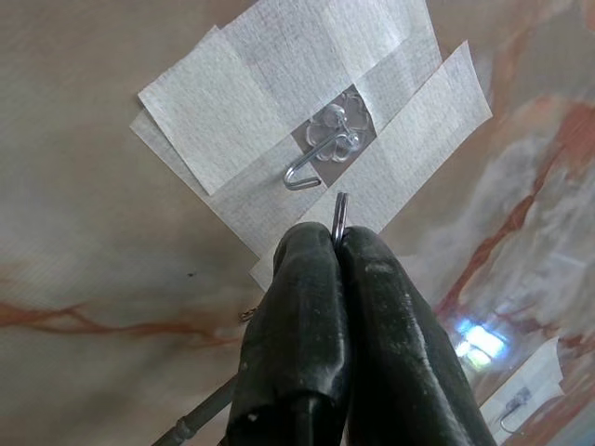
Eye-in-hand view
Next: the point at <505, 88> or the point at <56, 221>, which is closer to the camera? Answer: the point at <56, 221>
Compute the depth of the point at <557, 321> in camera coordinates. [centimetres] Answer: 26.5 cm
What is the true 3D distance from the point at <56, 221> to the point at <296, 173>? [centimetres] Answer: 6.9 cm
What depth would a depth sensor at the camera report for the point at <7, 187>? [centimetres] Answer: 8.9 cm
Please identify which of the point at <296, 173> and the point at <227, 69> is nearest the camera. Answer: the point at <227, 69>
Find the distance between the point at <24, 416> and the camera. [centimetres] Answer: 11.6 cm
